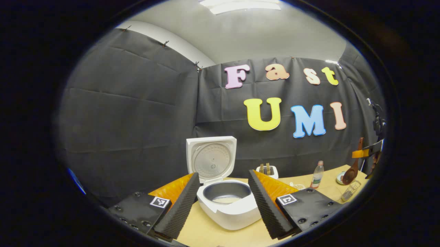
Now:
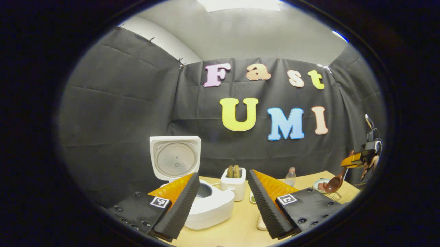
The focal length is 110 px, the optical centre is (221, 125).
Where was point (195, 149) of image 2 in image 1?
[230, 149]
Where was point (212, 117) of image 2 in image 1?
[238, 118]
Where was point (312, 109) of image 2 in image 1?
[331, 105]
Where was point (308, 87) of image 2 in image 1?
[324, 84]
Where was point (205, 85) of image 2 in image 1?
[226, 87]
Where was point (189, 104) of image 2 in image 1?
[213, 106]
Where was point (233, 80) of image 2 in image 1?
[254, 80]
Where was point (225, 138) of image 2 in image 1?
[251, 138]
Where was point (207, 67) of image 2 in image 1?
[226, 69]
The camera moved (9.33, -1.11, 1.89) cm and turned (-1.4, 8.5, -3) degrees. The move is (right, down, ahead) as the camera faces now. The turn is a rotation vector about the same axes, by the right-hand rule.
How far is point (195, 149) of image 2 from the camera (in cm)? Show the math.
Same point in image 1: (230, 149)
Lens distortion: too large to triangulate
Depth ≈ 53.5 cm
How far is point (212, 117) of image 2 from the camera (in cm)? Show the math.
Same point in image 1: (238, 118)
Lens distortion: small
Without the rotation = (238, 118) rotated by (1.4, -8.5, 3) degrees = (222, 116)
Shift in x = 222 - 212 = 10 px
Pixels from centre = 222 - 221 = 1 px
Depth = (focal length × move right - pixels from centre × move ahead) / shift = (110 × 9.33 - 1 × 1.89) / 10 = (1026.3 - 1.89) / 10 = 1024.41 / 10 = 102.4 cm
